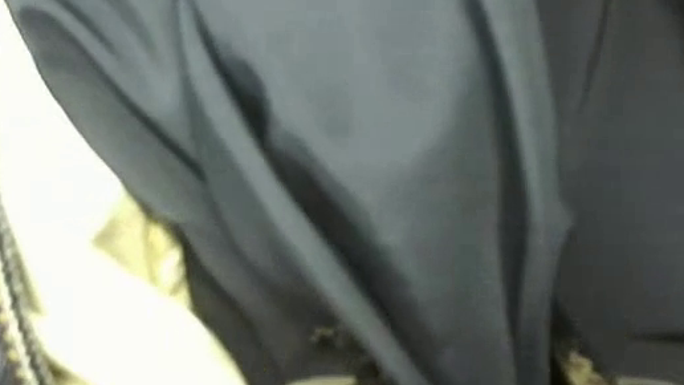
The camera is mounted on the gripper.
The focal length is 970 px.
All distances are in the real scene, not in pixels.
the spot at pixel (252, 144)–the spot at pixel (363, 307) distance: 3 centimeters
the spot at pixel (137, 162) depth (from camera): 14 centimeters
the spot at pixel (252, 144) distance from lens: 13 centimeters
